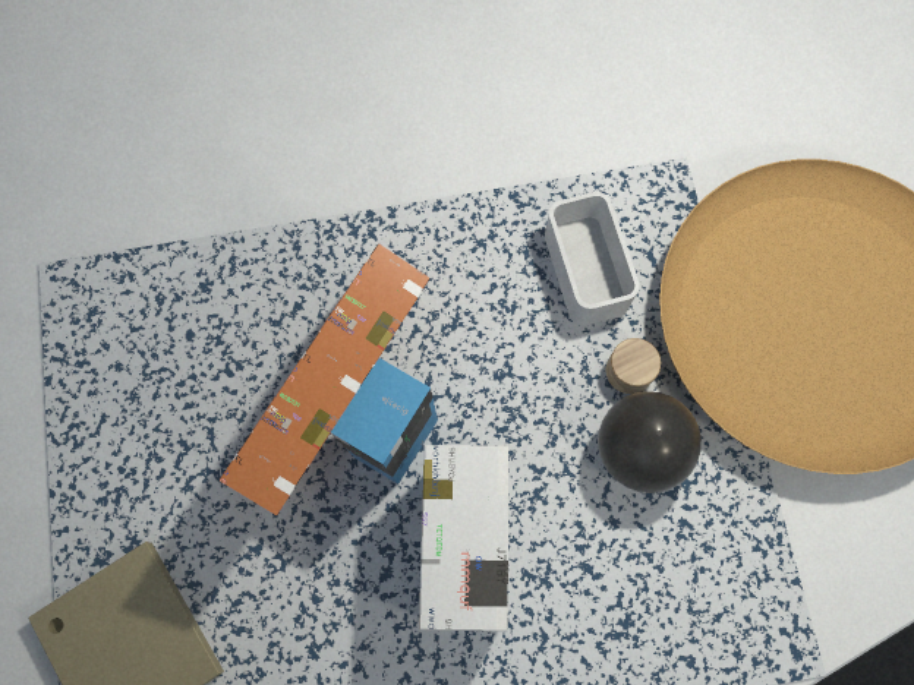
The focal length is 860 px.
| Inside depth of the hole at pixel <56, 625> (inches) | 0.4 inches |
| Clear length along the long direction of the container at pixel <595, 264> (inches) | 3.0 inches |
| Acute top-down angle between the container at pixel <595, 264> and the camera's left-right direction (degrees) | 75° |
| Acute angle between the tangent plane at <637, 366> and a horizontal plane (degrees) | 0° |
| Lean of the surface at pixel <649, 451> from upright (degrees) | 67° |
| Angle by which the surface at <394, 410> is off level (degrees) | 0° |
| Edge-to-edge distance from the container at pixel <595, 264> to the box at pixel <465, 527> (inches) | 4.6 inches |
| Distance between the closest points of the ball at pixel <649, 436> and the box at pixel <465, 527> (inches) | 2.5 inches |
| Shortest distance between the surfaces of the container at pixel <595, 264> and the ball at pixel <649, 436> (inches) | 2.5 inches |
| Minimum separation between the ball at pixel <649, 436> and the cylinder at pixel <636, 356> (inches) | 0.3 inches |
